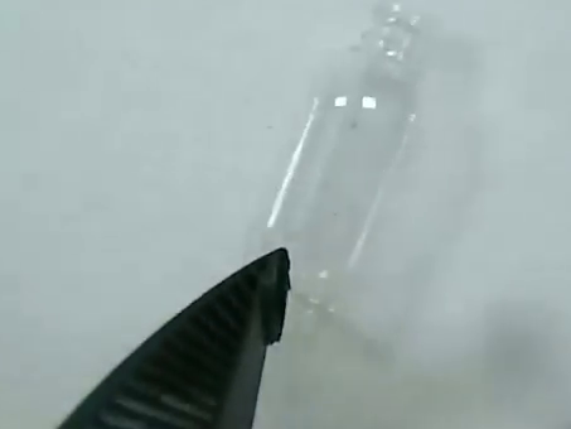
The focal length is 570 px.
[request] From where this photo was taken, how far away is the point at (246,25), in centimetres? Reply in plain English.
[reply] In camera coordinates, the point at (246,25) has a depth of 20.2 centimetres.
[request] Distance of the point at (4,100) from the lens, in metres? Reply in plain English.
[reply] The point at (4,100) is at a depth of 0.247 metres.
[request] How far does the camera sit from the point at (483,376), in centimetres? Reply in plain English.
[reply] The point at (483,376) lies at roughly 19.5 centimetres from the camera.
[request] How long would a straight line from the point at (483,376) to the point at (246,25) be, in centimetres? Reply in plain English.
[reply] In the real scene, the point at (483,376) and the point at (246,25) are separated by 14.9 centimetres, point to point.
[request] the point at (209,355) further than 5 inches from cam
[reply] No.
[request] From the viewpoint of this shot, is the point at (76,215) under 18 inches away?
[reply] Yes.
